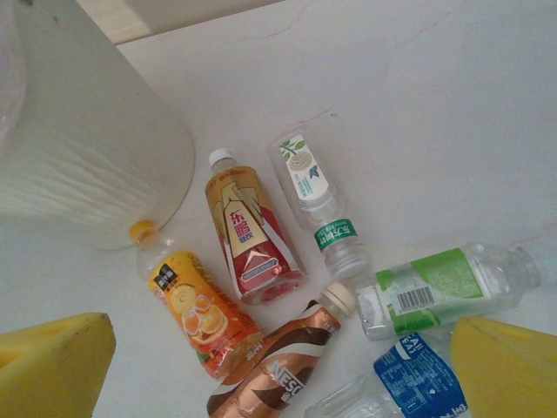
What distance along the pointing axis separates the jaws from the orange bottle at x=221, y=333 (m)? Round it. Answer in JSON. -> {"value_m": 0.16}
Before grasping the orange bottle at x=221, y=333, should you move the gripper right? Answer in JSON. -> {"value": false}
